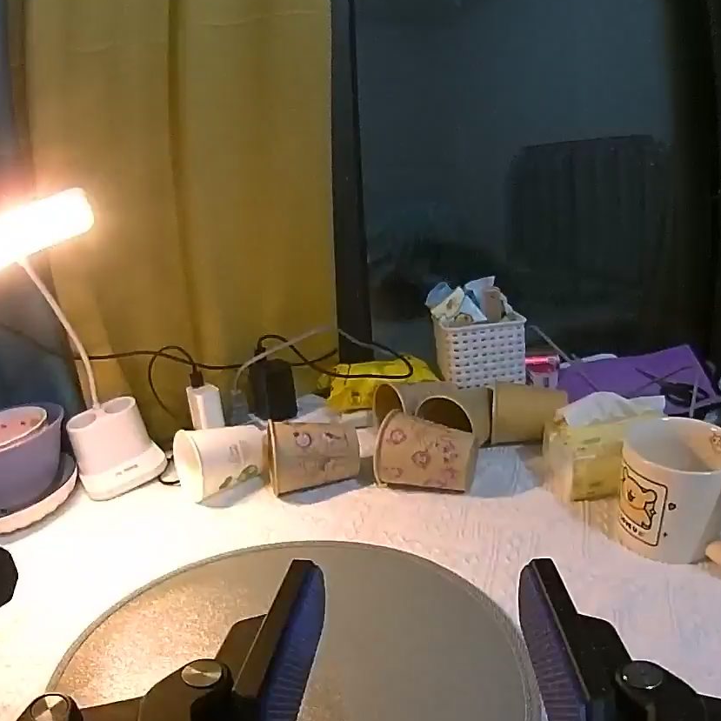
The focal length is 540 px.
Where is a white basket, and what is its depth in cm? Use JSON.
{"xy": [473, 355], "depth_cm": 61.6}
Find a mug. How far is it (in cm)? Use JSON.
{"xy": [686, 453], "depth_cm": 41.1}
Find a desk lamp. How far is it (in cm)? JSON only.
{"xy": [116, 453], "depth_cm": 54.0}
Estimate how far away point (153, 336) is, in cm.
56.9
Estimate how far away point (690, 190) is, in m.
1.00
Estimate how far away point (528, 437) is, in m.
0.56
